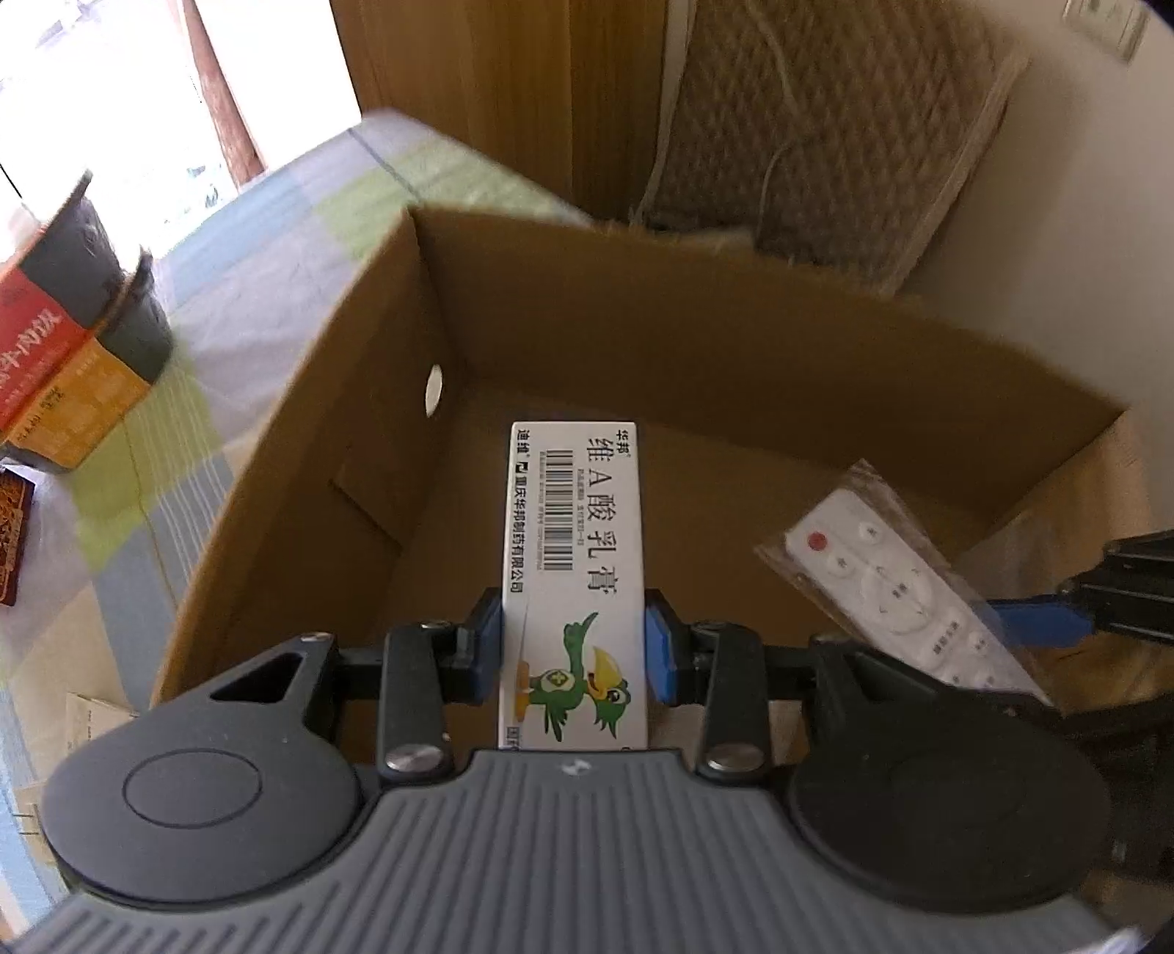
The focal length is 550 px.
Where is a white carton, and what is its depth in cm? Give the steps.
Location: (574, 559)
Endpoints: (502, 586), (644, 587)
Apparent size = sqrt((644 - 502)^2 + (587 - 586)^2) = 142 px
Actual size ≈ 3.7 cm
Distance = focal length * actual size / apparent size = 550 * 3.7 / 142 = 14.3 cm
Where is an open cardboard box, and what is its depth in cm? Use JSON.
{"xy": [308, 470], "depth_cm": 18.3}
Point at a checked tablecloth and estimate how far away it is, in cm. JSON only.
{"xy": [242, 241], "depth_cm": 38.7}
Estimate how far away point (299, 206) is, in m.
0.402
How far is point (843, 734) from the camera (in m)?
0.062
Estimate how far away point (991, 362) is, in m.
0.169
